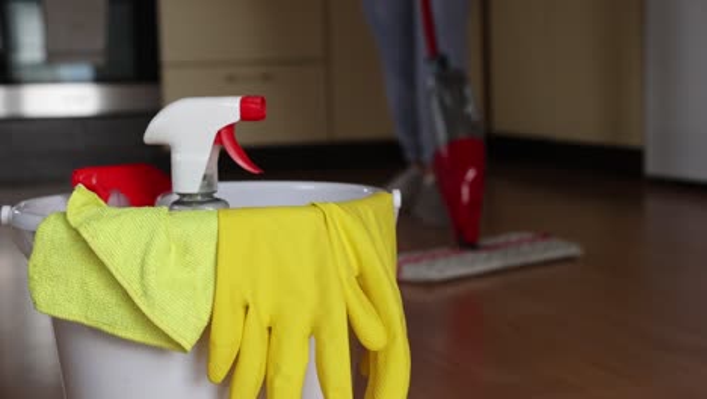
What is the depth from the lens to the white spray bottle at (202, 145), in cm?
157.3
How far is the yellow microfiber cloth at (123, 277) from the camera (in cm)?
142.7
